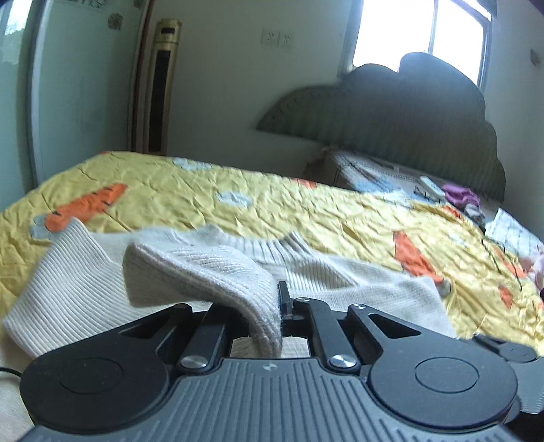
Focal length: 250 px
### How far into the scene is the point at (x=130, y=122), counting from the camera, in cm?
I'd say 120.6 centimetres.

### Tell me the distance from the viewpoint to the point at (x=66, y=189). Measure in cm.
Maybe 37.8 centimetres.

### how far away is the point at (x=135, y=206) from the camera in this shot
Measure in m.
The point at (x=135, y=206) sits about 0.385 metres away.

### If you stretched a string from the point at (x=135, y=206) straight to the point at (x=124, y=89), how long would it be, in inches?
The distance is about 42.8 inches.

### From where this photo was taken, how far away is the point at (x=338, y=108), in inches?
49.7 inches or so.

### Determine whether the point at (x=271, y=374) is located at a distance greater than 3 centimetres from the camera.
Yes.

